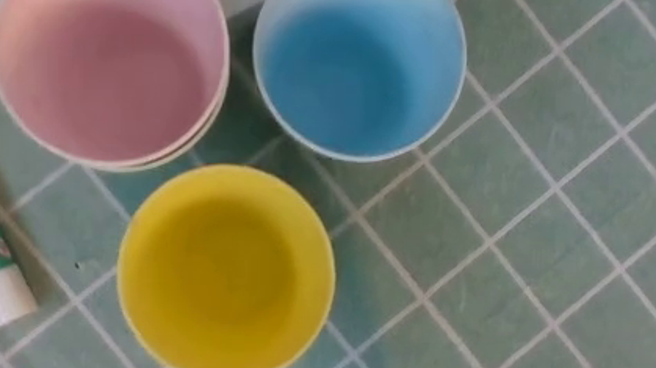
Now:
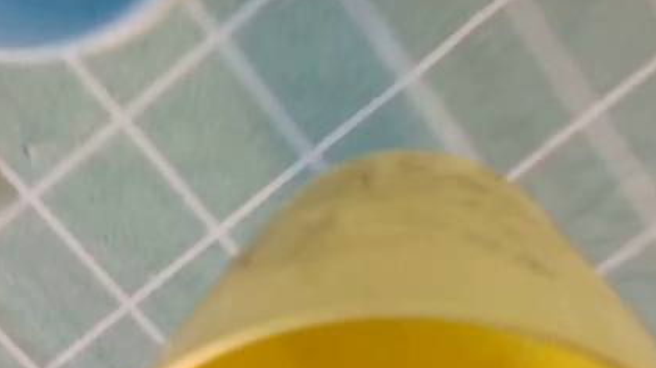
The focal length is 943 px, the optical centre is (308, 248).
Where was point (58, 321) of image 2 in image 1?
out of view
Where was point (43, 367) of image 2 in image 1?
out of view
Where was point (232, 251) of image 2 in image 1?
hidden
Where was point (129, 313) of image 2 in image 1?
out of view
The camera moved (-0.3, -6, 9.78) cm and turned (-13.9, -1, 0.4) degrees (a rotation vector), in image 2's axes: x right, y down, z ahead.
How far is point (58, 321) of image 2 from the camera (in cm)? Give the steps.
Match in image 1: out of view, so can't triangulate
Depth by eye ≈ 32.7 cm
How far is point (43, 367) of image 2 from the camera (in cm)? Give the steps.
Match in image 1: out of view, so can't triangulate
Depth by eye ≈ 33.1 cm
